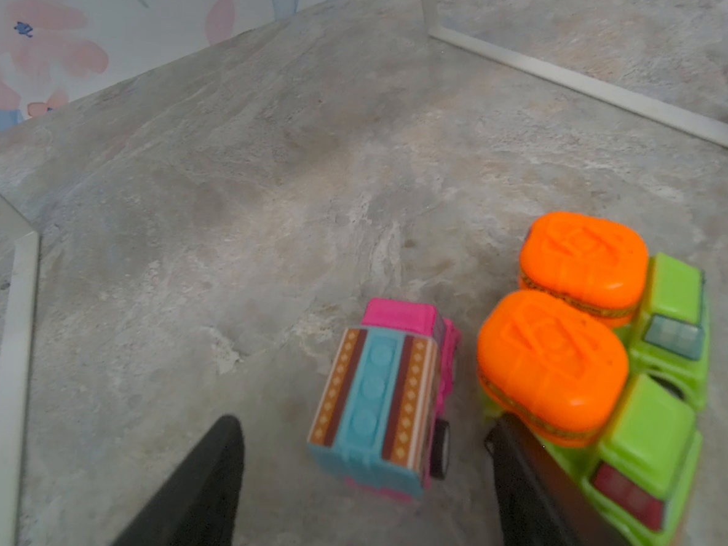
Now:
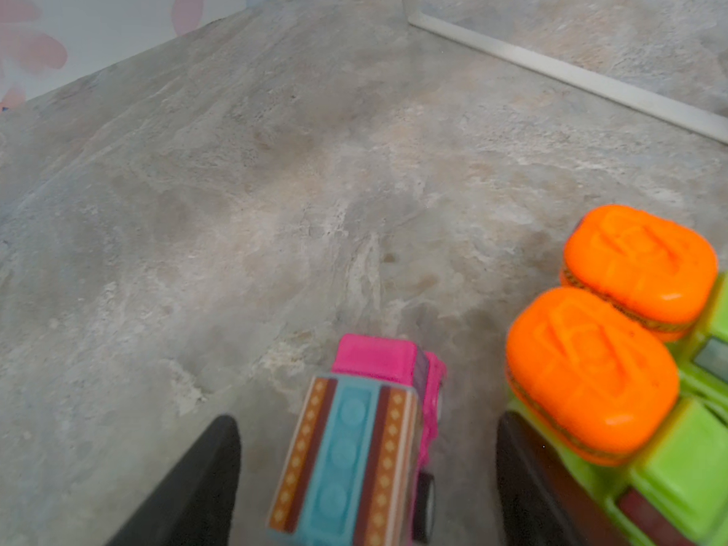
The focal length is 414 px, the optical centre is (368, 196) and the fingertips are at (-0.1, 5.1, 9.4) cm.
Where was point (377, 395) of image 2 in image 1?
[402, 343]
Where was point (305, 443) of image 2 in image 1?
[340, 379]
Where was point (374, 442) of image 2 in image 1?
[399, 379]
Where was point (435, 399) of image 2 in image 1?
[450, 360]
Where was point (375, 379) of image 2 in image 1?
[401, 330]
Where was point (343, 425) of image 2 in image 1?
[372, 365]
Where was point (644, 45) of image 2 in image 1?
[652, 58]
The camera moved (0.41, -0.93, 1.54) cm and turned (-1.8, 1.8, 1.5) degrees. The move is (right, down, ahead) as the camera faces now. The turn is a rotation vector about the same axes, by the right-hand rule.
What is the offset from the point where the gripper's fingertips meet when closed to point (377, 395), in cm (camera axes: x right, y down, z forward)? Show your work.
Match in image 1: (402, 343)
Lens distortion: small
With the camera's turn undone = (402, 343) rotated by (1.8, -1.8, -1.5) degrees = (392, 327)
Shift in y = 327 - 395 = -68 px
Pixels from centre = 327 - 196 = 131 px
Depth = (focal length · move down - pixels from centre · move ahead) / shift = (414 · (-0.93) - 131 · 1.54) / (-68) = (-385.02 - 201.74) / (-68) = -586.76 / (-68) = 8.6 cm
Right of the camera ≈ 0.2 cm
Down from the camera ≈ 3.9 cm
Offset = (right, down, depth) - fingertips = (0.2, 3.9, 8.6) - (-0.1, 5.1, 9.4) = (0.3, -1.2, -0.8) cm
Between the fingers? maybe
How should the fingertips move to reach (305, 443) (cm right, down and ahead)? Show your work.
Match in image 1: (340, 379)
Lens distortion: small
With the camera's turn undone = (340, 379) rotated by (1.8, -1.8, -1.5) degrees = (332, 365)
Shift in y = 365 - 443 = -78 px
Pixels from centre = 365 - 196 = 169 px
Depth = (focal length · move down - pixels from centre · move ahead) / shift = (414 · (-0.93) - 169 · 1.54) / (-78) = (-385.02 - 260.26) / (-78) = -645.28 / (-78) = 8.3 cm
Right of the camera ≈ -1.3 cm
Down from the camera ≈ 4.6 cm
Offset = (right, down, depth) - fingertips = (-1.3, 4.6, 8.3) - (-0.1, 5.1, 9.4) = (-1.2, -0.5, -1.1) cm
Between the fingers? yes
